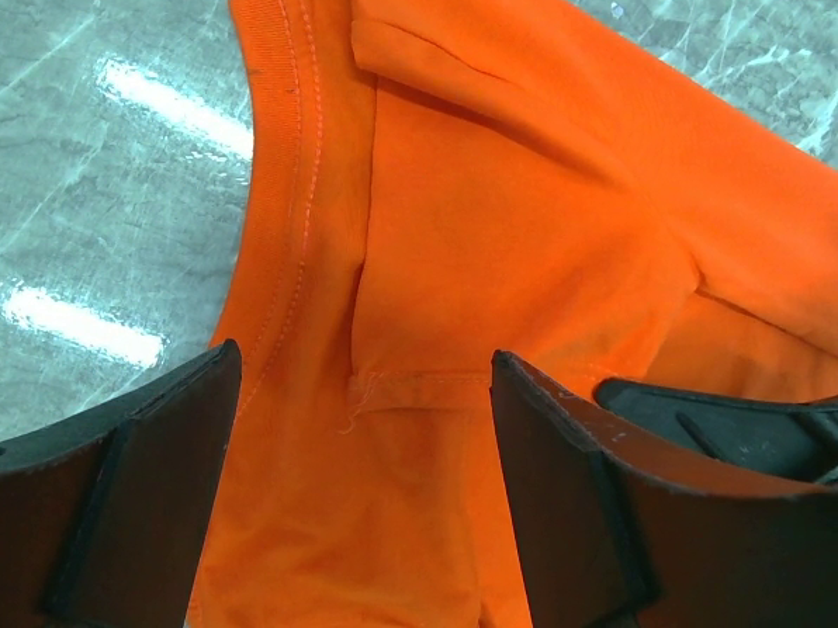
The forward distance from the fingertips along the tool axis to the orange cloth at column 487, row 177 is 112 mm.
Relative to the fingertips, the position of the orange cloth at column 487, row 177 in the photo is higher.
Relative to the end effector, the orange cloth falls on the right.
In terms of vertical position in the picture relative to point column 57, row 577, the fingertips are further up.
